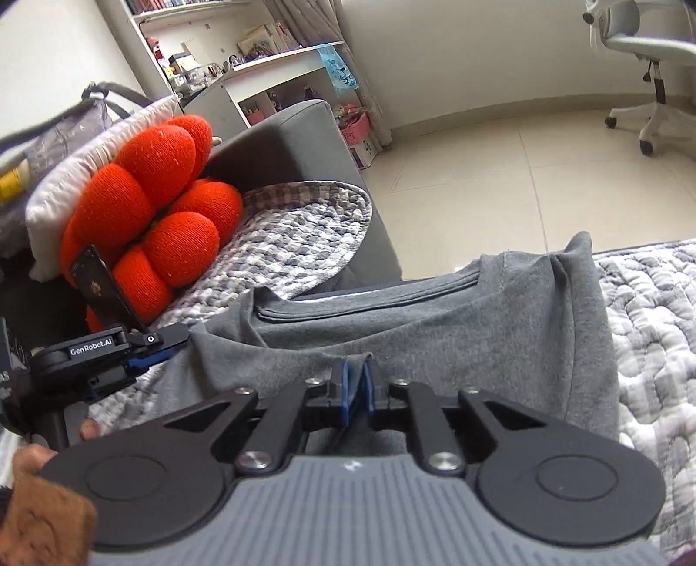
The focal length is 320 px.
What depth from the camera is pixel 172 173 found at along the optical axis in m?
0.403

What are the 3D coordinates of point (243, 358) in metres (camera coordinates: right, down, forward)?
(-0.073, 0.048, 0.209)

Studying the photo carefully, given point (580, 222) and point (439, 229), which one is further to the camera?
point (439, 229)

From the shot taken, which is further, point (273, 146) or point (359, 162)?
point (359, 162)

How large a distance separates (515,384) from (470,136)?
1.698 metres

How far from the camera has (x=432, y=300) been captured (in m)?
0.198

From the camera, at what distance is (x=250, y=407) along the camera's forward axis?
0.078 meters

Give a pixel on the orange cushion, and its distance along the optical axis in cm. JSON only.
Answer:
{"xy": [169, 221], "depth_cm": 41.8}

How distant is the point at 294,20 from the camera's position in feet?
4.365

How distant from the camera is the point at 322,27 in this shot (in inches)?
53.12

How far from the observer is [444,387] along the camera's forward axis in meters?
0.142

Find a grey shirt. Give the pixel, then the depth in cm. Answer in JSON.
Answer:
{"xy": [435, 331], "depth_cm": 16.7}

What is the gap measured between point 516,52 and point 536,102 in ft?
1.012

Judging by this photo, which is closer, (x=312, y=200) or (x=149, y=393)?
(x=149, y=393)

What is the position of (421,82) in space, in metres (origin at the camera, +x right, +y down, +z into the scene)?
(0.407, -1.178, 1.541)

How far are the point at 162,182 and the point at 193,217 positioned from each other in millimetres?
73

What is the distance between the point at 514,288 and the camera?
0.156 metres

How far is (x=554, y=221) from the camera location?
0.775 metres

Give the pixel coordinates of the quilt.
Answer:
[653,314]

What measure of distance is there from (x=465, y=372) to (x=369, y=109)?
6.075 ft
